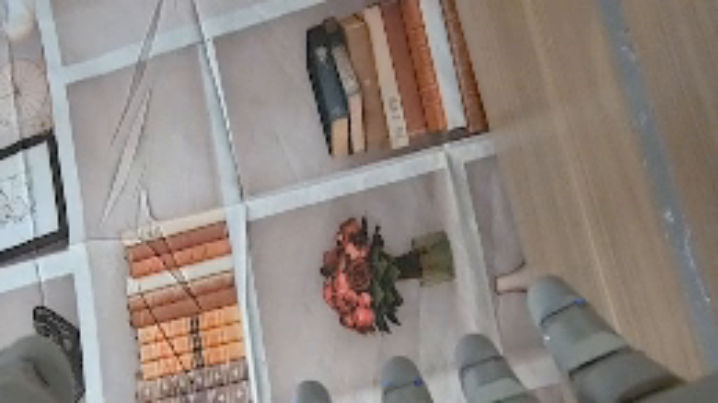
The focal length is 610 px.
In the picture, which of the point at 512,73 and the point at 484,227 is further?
the point at 484,227

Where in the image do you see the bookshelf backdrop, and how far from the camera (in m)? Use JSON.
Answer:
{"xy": [81, 133], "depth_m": 0.601}

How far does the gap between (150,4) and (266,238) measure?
0.829 feet

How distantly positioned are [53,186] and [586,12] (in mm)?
496

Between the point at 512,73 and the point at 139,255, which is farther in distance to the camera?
the point at 139,255

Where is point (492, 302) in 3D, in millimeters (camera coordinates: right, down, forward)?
(111, 80, 521)

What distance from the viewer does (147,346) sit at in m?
0.537

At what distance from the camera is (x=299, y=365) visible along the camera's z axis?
1.708ft

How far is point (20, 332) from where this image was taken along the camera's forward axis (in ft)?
1.810

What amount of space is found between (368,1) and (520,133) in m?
0.223

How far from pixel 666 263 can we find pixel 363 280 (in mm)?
299

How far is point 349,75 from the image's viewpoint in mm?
589

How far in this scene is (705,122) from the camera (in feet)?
0.723

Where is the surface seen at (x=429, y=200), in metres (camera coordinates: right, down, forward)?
(0.059, 0.002, 0.551)

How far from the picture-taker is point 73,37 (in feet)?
2.070

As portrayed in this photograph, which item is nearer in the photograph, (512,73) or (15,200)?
(512,73)

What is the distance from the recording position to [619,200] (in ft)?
0.996

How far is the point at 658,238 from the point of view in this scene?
0.271 metres
